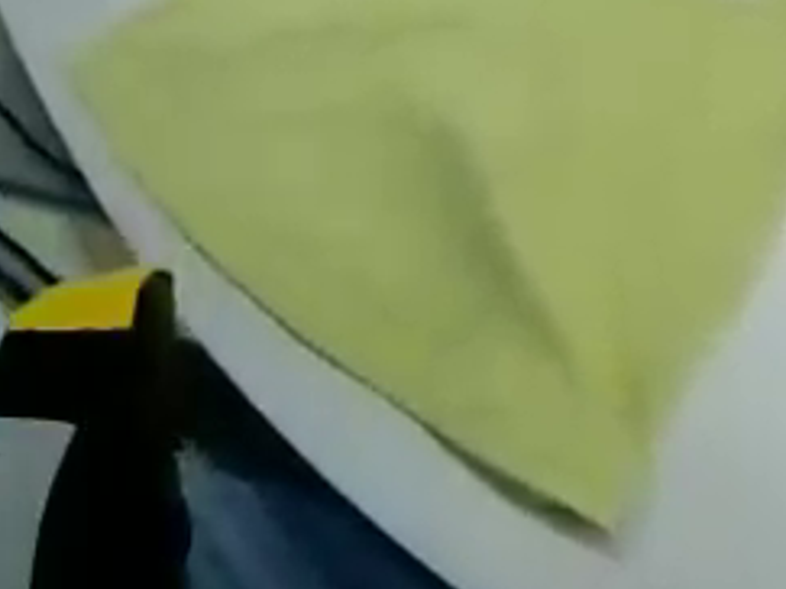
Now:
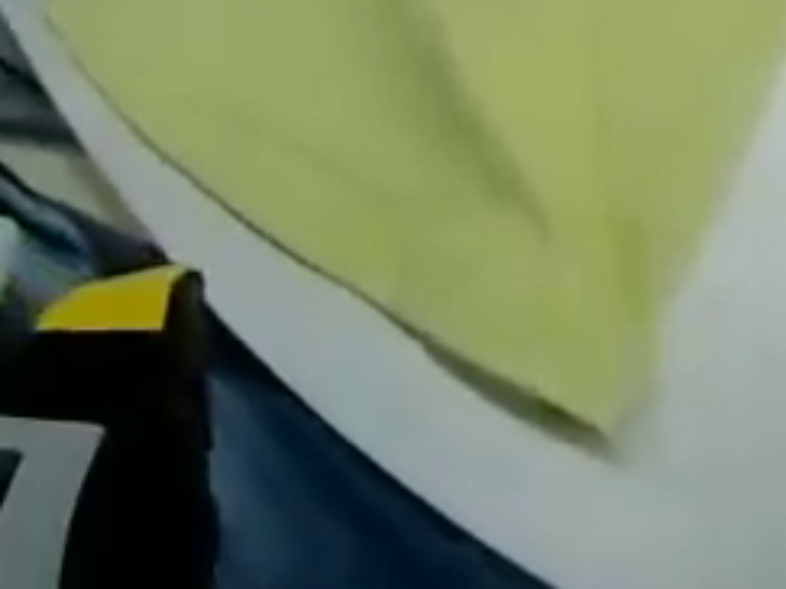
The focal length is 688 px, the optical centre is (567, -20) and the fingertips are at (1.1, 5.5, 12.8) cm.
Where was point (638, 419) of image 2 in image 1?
[638, 521]
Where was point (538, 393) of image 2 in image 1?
[546, 492]
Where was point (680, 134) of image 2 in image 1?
[683, 293]
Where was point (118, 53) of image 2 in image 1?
[152, 146]
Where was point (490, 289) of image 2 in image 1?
[508, 407]
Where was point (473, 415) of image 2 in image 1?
[485, 506]
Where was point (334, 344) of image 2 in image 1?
[363, 441]
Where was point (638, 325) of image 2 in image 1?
[641, 443]
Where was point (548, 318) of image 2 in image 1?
[560, 434]
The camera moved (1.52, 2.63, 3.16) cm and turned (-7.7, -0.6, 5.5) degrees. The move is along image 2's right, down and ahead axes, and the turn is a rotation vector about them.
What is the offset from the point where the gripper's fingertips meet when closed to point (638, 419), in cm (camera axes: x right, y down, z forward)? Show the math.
Match in image 1: (638, 521)
Lens distortion: too large to triangulate
Estimated depth ≈ 13.3 cm
Right of the camera ≈ 1.6 cm
Down from the camera ≈ 10.0 cm
From the fingertips = (right, down, depth) − fingertips = (1.6, 10.0, 13.3) − (1.1, 5.5, 12.8) = (0.5, 4.5, 0.5) cm
Between the fingers? no
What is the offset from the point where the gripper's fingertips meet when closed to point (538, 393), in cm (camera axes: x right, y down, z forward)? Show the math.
Match in image 1: (546, 492)
Lens distortion: too large to triangulate
Estimated depth ≈ 13.6 cm
Right of the camera ≈ -0.6 cm
Down from the camera ≈ 9.4 cm
From the fingertips = (right, down, depth) − fingertips = (-0.6, 9.4, 13.6) − (1.1, 5.5, 12.8) = (-1.7, 3.9, 0.8) cm
Between the fingers? no
